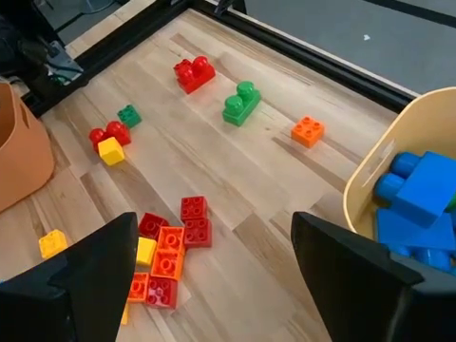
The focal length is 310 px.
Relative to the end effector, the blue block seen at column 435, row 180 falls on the right.
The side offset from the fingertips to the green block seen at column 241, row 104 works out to 0.067 m to the right.
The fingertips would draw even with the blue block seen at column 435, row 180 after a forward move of 0.175 m.
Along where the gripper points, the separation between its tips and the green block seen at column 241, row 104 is 0.375 m.
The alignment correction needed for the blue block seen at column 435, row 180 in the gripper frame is 0.225 m to the right and 0.054 m down.
